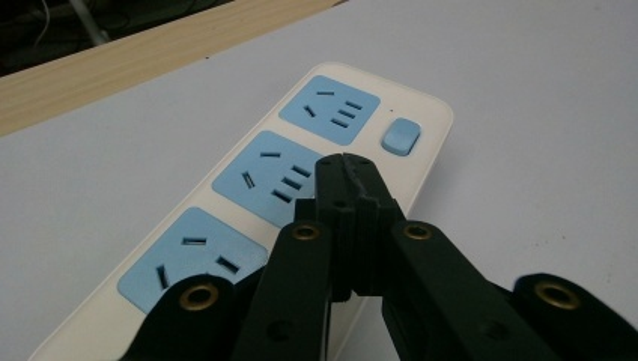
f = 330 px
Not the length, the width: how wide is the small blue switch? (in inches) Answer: 0.4
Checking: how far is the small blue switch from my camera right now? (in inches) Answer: 5.2
